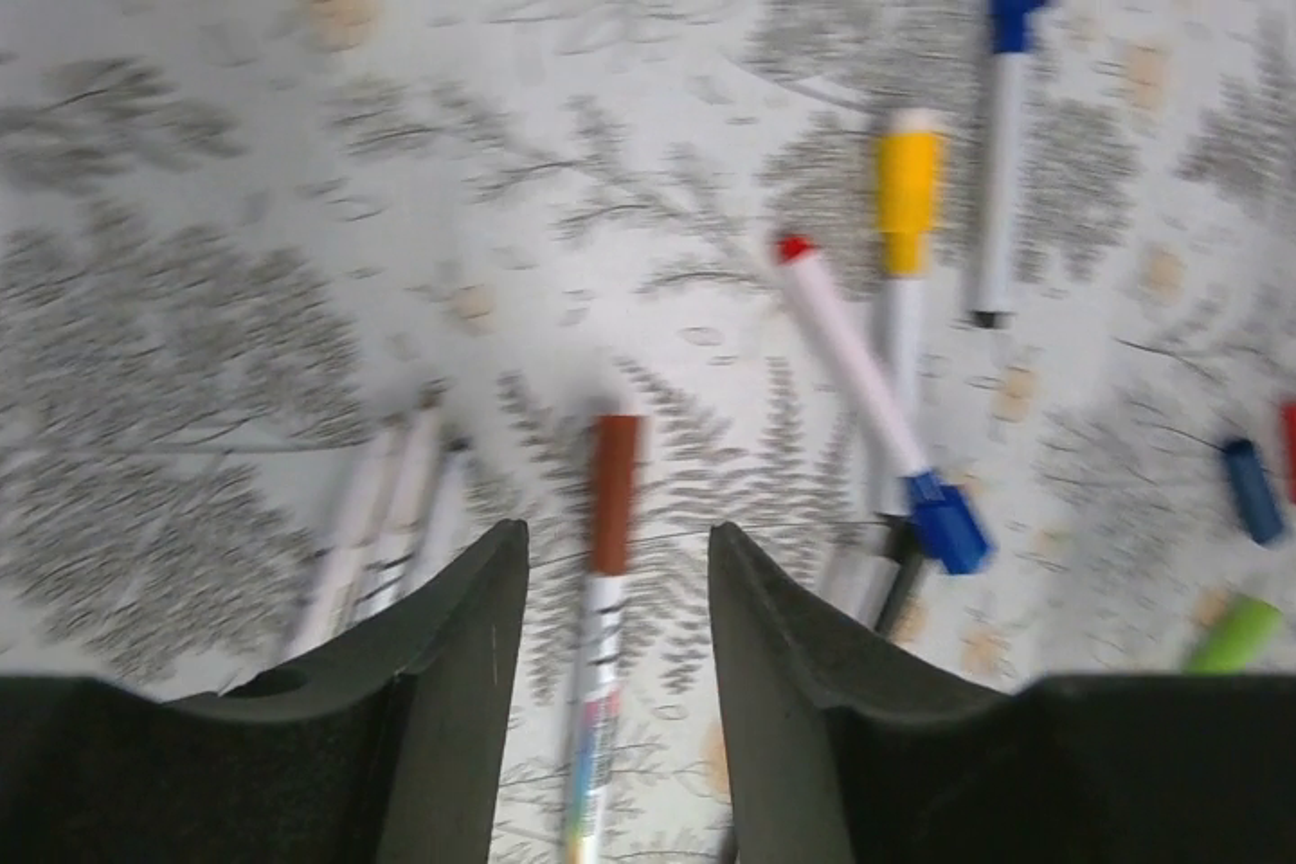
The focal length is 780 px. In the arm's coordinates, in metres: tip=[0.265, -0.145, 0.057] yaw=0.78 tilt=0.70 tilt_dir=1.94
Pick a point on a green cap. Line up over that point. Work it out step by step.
Green cap: pixel (1239, 638)
Going straight down, the gripper lands at: (555, 471)
Gap right in the picture ≈ 0.250 m
Gap up in the picture ≈ -0.083 m
Picture right, in the arm's axes = (cos(yaw), sin(yaw)) = (cos(0.78), sin(0.78)) = (0.711, 0.703)
Picture up, in the arm's axes = (-sin(yaw), cos(yaw)) = (-0.703, 0.711)
Move = gap right × picture right + gap up × picture up = 0.250 × (0.711, 0.703) + (-0.083) × (-0.703, 0.711) = (0.236, 0.117) m
Goal = tip + move = (0.265, -0.145) + (0.236, 0.117) = (0.501, -0.028) m
Length of the move = √(0.236² + 0.117²) = 0.263 m
Lined up to begin with (within 0.02 m)? 0.263 ≥ 0.02, so no
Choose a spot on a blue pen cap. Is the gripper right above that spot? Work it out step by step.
Blue pen cap: pixel (1253, 495)
Going straight down, the gripper lands at: (555, 471)
Gap right in the picture ≈ 0.241 m
Gap up in the picture ≈ -0.027 m
Picture right, in the arm's axes = (cos(yaw), sin(yaw)) = (cos(0.78), sin(0.78)) = (0.711, 0.703)
Picture up, in the arm's axes = (-sin(yaw), cos(yaw)) = (-0.703, 0.711)
Move = gap right × picture right + gap up × picture up = 0.241 × (0.711, 0.703) + (-0.027) × (-0.703, 0.711) = (0.190, 0.150) m
Goal = tip + move = (0.265, -0.145) + (0.190, 0.150) = (0.455, 0.005) m
Length of the move = √(0.190² + 0.150²) = 0.242 m
Lined up (within 0.02 m)? 0.242 ≥ 0.02, so no
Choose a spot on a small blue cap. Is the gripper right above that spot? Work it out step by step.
Small blue cap: pixel (958, 544)
Going straight down, the gripper lands at: (555, 471)
Gap right in the picture ≈ 0.106 m
Gap up in the picture ≈ -0.023 m
Picture right, in the arm's axes = (cos(yaw), sin(yaw)) = (cos(0.78), sin(0.78)) = (0.711, 0.703)
Picture up, in the arm's axes = (-sin(yaw), cos(yaw)) = (-0.703, 0.711)
Move = gap right × picture right + gap up × picture up = 0.106 × (0.711, 0.703) + (-0.023) × (-0.703, 0.711) = (0.092, 0.058) m
Goal = tip + move = (0.265, -0.145) + (0.092, 0.058) = (0.357, -0.087) m
Length of the move = √(0.092² + 0.058²) = 0.109 m
Lined up (within 0.02 m)? 0.109 ≥ 0.02, so no
